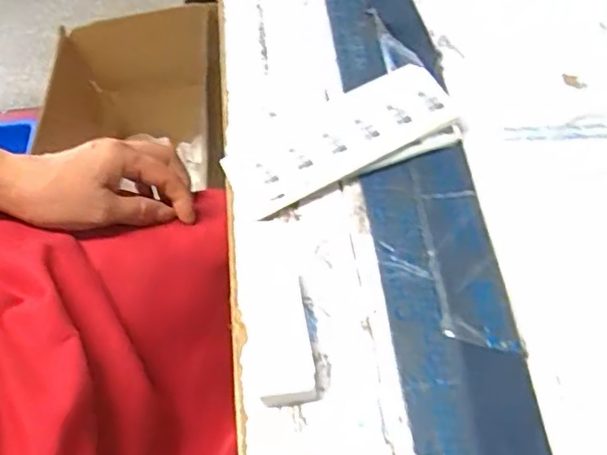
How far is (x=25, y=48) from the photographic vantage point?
63.34 inches

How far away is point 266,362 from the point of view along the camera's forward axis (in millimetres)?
326

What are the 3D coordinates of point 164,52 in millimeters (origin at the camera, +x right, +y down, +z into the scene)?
(-287, -362, 1185)

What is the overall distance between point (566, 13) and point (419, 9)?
0.120 m

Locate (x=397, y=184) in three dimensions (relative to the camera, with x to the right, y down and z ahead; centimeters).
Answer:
(6.4, -2.9, 39.0)

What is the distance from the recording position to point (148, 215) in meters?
0.442

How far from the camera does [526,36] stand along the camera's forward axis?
0.460 metres

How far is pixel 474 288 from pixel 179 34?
3.137 feet

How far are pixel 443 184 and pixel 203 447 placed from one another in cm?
24.6

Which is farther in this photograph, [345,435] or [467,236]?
[467,236]

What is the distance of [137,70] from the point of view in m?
1.257

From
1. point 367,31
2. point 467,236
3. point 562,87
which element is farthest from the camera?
point 367,31

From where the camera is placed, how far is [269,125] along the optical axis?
0.430m

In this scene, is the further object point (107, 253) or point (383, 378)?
point (107, 253)

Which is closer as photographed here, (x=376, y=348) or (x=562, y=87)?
(x=376, y=348)

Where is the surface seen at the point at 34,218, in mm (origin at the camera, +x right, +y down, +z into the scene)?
(-186, -6, 396)

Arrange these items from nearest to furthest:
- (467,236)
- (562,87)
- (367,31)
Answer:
(467,236)
(562,87)
(367,31)

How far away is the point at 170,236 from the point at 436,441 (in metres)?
0.254

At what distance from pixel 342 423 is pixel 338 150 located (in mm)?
178

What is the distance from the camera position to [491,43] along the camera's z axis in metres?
0.455

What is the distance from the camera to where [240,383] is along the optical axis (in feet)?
1.070

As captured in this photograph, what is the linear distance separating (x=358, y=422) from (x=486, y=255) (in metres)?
0.129

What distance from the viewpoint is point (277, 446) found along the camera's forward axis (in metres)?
0.307
